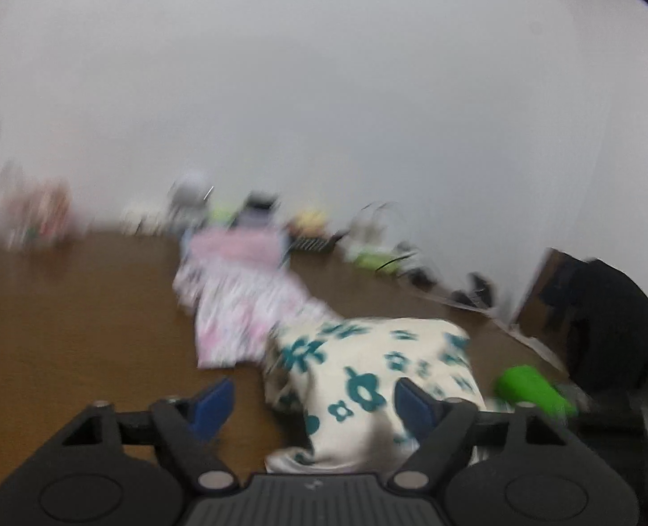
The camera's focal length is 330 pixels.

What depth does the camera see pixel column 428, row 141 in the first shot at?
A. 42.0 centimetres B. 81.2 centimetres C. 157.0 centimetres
B
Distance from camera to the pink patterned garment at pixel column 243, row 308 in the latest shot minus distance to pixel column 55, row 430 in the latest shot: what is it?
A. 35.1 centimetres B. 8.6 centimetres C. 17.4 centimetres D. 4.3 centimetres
C
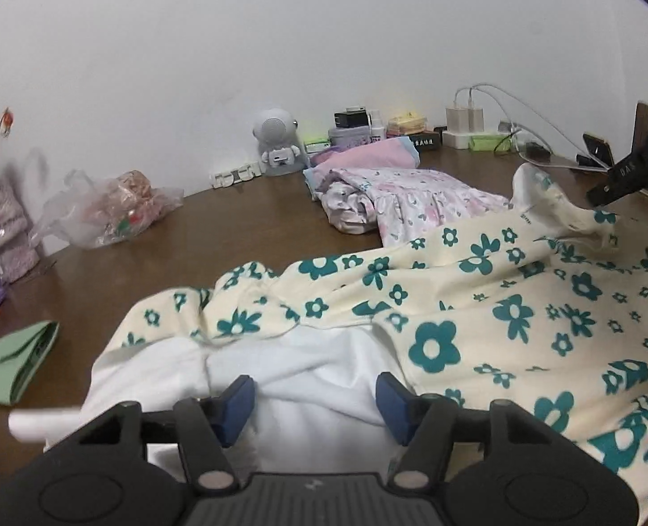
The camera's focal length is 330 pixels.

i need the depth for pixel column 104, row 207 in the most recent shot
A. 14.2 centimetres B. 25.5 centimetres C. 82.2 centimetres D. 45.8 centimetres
D
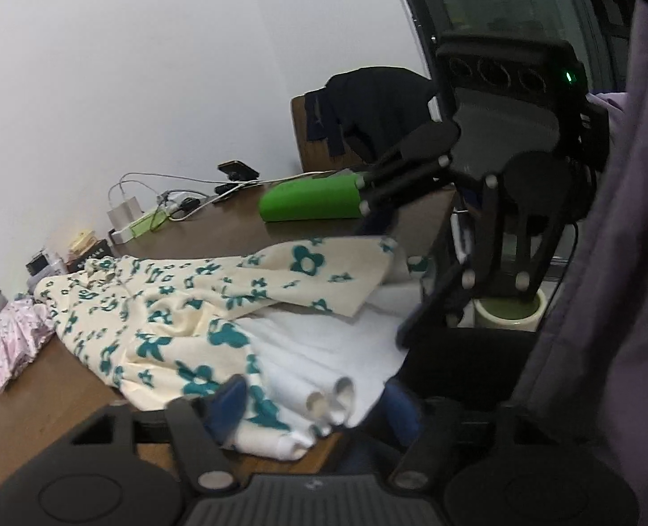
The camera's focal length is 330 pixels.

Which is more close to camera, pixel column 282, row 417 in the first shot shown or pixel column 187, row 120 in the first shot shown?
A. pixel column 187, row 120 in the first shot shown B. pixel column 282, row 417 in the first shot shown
B
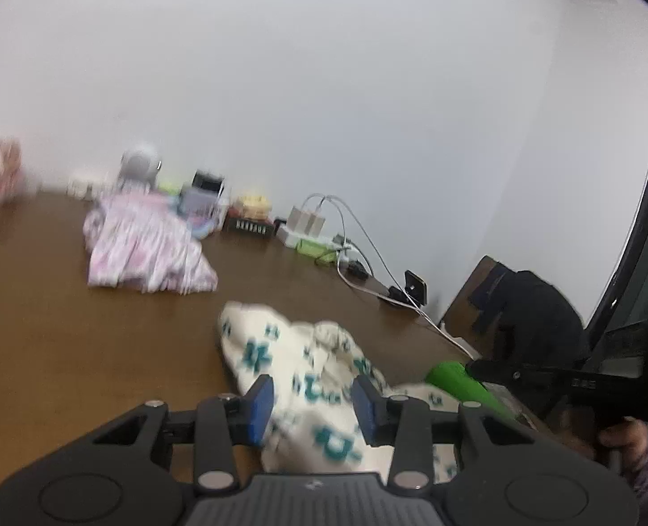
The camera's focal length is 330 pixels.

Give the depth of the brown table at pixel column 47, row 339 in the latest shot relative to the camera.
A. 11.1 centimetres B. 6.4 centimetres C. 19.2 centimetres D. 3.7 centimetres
C
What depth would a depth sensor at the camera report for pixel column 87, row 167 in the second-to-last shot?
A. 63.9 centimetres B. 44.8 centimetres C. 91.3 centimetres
A
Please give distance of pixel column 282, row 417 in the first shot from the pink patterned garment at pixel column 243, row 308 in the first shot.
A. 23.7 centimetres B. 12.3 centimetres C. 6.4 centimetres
B
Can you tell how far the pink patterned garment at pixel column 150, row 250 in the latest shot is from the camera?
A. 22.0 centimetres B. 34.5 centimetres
B
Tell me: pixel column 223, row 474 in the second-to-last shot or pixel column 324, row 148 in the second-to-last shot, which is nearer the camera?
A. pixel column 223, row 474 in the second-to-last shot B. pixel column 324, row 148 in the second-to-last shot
A
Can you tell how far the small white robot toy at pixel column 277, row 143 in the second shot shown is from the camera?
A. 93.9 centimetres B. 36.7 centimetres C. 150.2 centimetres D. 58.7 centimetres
D
